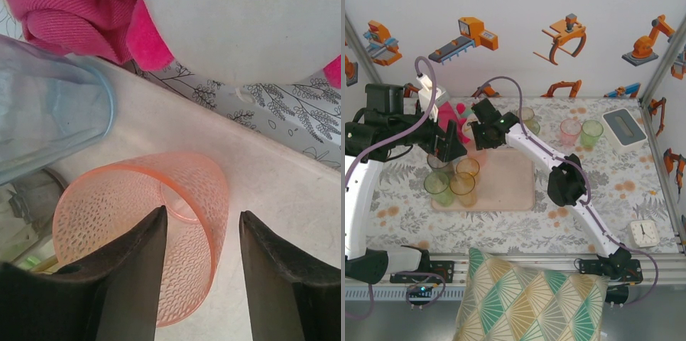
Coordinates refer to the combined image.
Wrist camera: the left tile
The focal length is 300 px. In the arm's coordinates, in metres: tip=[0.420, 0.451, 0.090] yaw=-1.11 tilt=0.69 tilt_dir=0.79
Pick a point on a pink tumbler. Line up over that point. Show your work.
Pink tumbler: pixel (113, 216)
Spot straight below the gripper: (225, 187)
Gap right in the image: about -0.055 m
Gap up in the image: about -0.009 m
Image right, in the arm's axes = (cos(yaw), sin(yaw)) = (cos(-1.11), sin(-1.11)) = (0.445, -0.896)
Image up, in the arm's axes = (-sin(yaw), cos(yaw)) = (0.896, 0.445)
Move = gap right * image right + gap up * image up = -0.055 * (0.445, -0.896) + (-0.009) * (0.896, 0.445) = (-0.033, 0.045) m
Goal = tip + move = (0.420, 0.451) + (-0.033, 0.045) = (0.387, 0.496) m
Length of the move = sqrt((-0.033)^2 + 0.045^2) = 0.056 m
Already lined up (within 0.02 m)? 0.056 >= 0.02, so no
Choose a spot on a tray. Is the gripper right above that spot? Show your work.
Tray: pixel (320, 247)
Spot straight below the gripper: (225, 187)
Gap right in the image: about 0.065 m
Gap up in the image: about -0.042 m
Image right, in the arm's axes = (cos(yaw), sin(yaw)) = (cos(-1.11), sin(-1.11)) = (0.445, -0.896)
Image up, in the arm's axes = (-sin(yaw), cos(yaw)) = (0.896, 0.445)
Move = gap right * image right + gap up * image up = 0.065 * (0.445, -0.896) + (-0.042) * (0.896, 0.445) = (-0.009, -0.077) m
Goal = tip + move = (0.420, 0.451) + (-0.009, -0.077) = (0.411, 0.374) m
Length of the move = sqrt((-0.009)^2 + (-0.077)^2) = 0.078 m
Lined up (within 0.02 m)? 0.078 >= 0.02, so no
